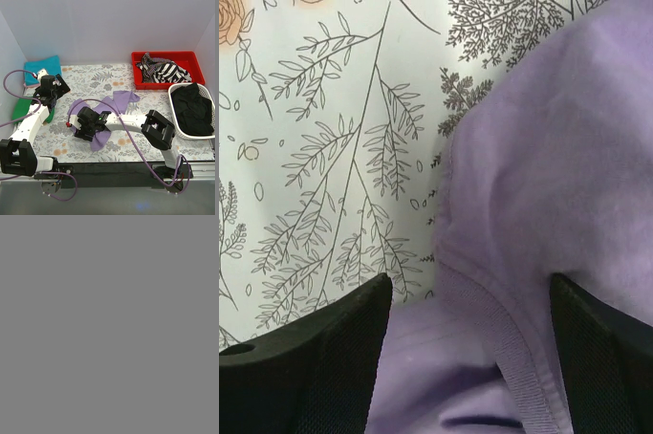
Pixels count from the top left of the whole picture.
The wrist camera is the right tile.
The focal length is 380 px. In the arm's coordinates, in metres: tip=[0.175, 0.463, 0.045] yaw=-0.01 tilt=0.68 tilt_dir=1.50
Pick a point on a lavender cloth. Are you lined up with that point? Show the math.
Lavender cloth: pixel (625, 144)
Going straight down, the gripper lands at: (468, 275)
Error right in the picture: about 0.048 m
Error up in the picture: about 0.052 m
Picture right, in the arm's axes = (cos(yaw), sin(yaw)) = (cos(-0.01), sin(-0.01)) = (1.000, -0.010)
Picture up, in the arm's axes = (-sin(yaw), cos(yaw)) = (0.010, 1.000)
Move = error right * picture right + error up * picture up = 0.048 * (1.000, -0.010) + 0.052 * (0.010, 1.000) = (0.049, 0.052) m
Target = tip + move = (0.175, 0.463) + (0.049, 0.052) = (0.224, 0.515) m
Distance to move = sqrt(0.049^2 + 0.052^2) = 0.071 m
Lined up (within 0.02 m)? 0.071 >= 0.02, so no
